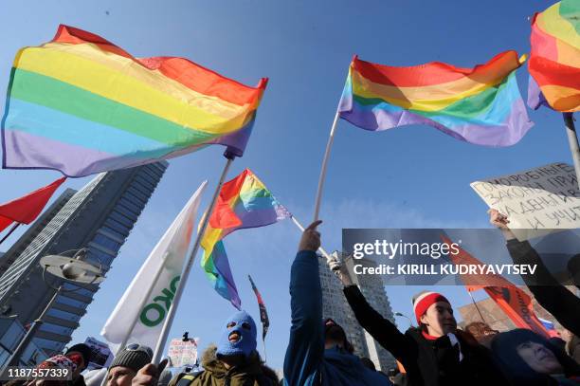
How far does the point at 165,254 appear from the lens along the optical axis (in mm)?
4723

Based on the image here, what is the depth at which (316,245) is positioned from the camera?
5.69 feet

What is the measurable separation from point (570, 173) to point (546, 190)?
441 millimetres

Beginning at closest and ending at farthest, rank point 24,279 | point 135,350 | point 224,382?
point 224,382 → point 135,350 → point 24,279

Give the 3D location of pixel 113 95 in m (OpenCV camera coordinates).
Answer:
(-2.47, -1.37, 4.40)

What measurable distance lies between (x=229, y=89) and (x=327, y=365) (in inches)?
174

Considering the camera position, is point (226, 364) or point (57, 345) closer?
point (226, 364)

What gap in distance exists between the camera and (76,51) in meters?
4.52

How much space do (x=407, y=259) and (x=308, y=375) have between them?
233 cm

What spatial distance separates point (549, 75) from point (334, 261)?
4187mm

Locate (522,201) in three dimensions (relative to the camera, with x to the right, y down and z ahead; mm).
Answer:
(2647, 97, 3578)

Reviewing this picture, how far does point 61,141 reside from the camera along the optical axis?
392cm

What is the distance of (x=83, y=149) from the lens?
3.91 metres

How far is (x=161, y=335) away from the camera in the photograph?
3.01 meters

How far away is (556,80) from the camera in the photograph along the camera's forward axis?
4.31 meters

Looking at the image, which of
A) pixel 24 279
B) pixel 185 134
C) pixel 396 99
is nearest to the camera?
pixel 185 134

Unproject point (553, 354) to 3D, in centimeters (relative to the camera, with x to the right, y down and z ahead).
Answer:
(142, 87, 169)

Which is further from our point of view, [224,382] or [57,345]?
[57,345]

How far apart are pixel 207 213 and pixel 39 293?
84.4 meters

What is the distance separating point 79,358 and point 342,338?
355 centimetres

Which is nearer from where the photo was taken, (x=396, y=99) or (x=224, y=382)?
(x=224, y=382)

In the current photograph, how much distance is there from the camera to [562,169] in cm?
390

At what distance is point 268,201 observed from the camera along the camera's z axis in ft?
23.4
